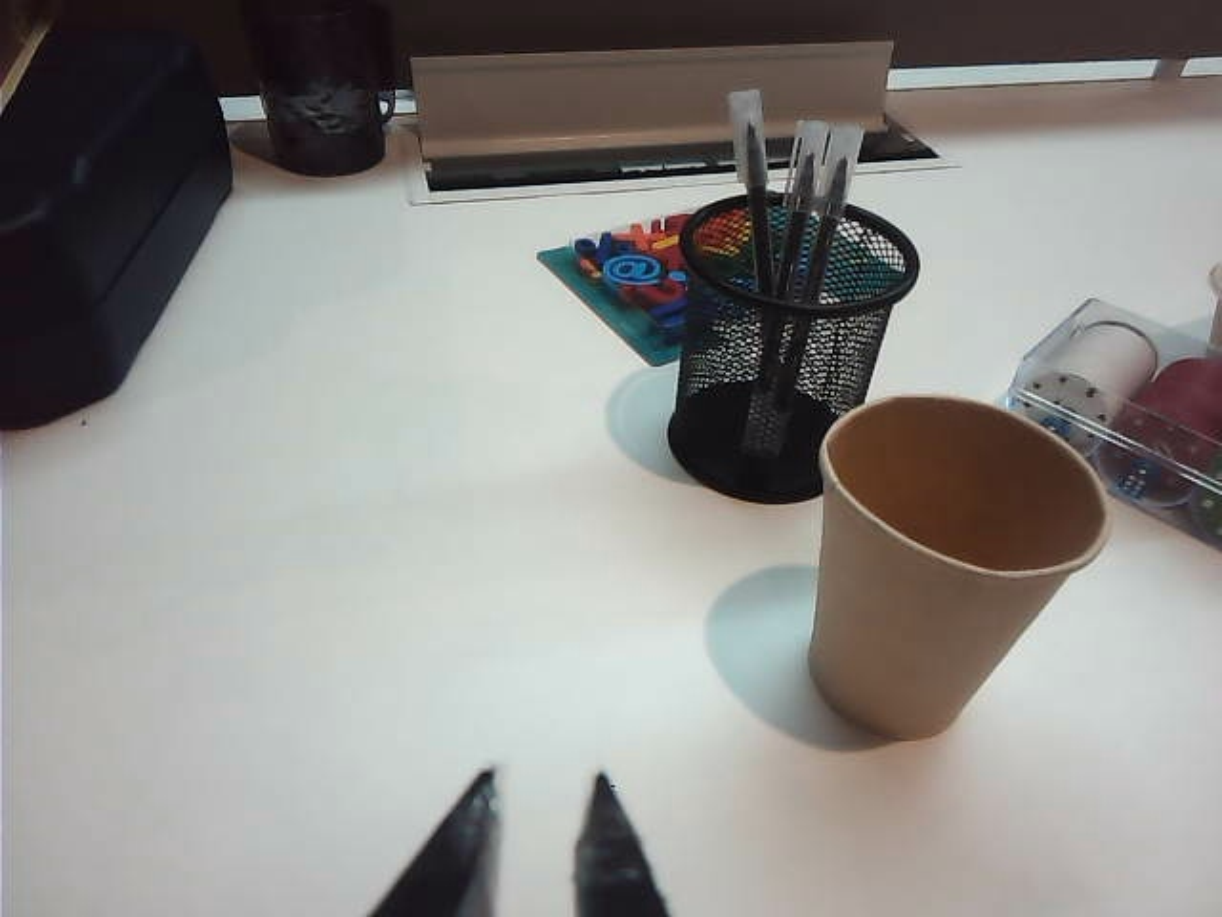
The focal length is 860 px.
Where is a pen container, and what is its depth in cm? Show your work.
Position in the image: (774, 367)
Edge pixels: (682, 344), (874, 358)
Apparent span = √((874 − 682)² + (358 − 344)²) = 193 px
True span ≈ 7.5 cm
Depth = focal length × true span / apparent span = 860 × 7.5 / 193 = 33.4 cm
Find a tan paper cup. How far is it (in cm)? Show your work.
Position in the image: (961, 514)
Edge pixels: (811, 667), (1025, 420)
Apparent span = √((1025 − 811)² + (667 − 420)²) = 327 px
True span ≈ 10.5 cm
Depth = focal length × true span / apparent span = 860 × 10.5 / 327 = 27.6 cm
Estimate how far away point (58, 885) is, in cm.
23.8
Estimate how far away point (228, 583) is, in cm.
32.1
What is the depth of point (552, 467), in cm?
37.6
